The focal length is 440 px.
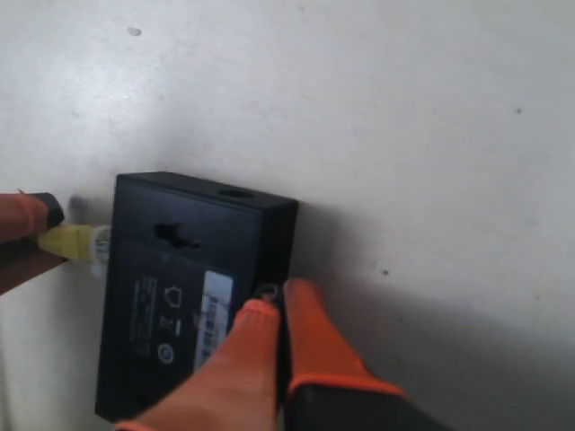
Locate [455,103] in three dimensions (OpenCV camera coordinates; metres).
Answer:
(0.043, -0.023, 0.112)

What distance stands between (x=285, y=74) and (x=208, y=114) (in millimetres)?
30

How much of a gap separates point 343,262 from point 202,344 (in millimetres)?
45

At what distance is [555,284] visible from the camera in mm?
106

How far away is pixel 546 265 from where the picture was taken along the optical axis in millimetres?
106

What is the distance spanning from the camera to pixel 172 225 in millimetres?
114

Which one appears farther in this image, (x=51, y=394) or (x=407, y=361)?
(x=51, y=394)

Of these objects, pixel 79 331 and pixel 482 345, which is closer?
pixel 482 345

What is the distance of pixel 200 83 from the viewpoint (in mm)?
145

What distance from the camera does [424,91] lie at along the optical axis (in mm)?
115

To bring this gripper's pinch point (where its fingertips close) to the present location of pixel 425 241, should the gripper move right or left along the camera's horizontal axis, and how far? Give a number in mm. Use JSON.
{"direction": "right", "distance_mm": 37}

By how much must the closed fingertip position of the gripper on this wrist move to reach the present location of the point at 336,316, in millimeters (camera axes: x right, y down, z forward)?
(15, 4, 11)

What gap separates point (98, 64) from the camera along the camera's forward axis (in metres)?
0.164

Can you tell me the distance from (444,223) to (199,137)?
8.1cm

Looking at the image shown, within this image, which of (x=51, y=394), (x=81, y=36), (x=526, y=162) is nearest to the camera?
(x=526, y=162)

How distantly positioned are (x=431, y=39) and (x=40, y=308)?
0.184m

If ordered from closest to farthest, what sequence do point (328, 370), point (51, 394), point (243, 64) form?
1. point (328, 370)
2. point (243, 64)
3. point (51, 394)

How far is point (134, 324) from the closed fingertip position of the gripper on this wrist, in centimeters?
4.1

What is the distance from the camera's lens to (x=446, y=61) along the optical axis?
112mm

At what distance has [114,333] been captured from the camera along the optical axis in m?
0.125

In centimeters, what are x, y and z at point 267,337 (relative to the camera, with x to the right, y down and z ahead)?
(-0.4, 2.7, 8.6)

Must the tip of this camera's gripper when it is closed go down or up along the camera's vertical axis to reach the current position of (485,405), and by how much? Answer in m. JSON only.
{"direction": "down", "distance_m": 0.022}

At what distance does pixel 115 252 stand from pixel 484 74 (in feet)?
0.349

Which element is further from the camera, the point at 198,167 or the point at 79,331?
the point at 79,331

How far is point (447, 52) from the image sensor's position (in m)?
0.112

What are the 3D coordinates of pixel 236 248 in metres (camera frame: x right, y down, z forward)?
(-0.012, 0.012, 0.107)

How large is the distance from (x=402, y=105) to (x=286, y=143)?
0.116 ft
